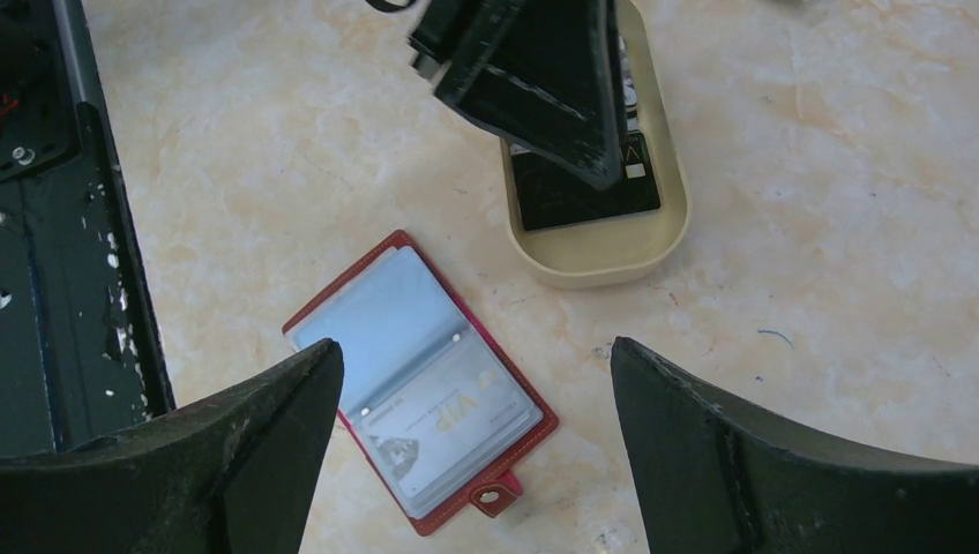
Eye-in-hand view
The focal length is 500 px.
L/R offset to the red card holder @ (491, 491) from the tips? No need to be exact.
right by 5 mm
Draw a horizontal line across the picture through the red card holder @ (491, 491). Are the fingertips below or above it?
above
